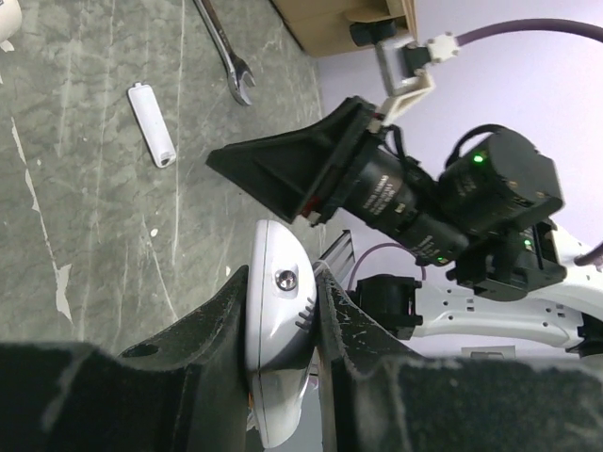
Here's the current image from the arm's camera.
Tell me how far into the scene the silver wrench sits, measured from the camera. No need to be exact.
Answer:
approx. 41 centimetres
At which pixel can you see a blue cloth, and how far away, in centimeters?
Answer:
I can't spot any blue cloth.
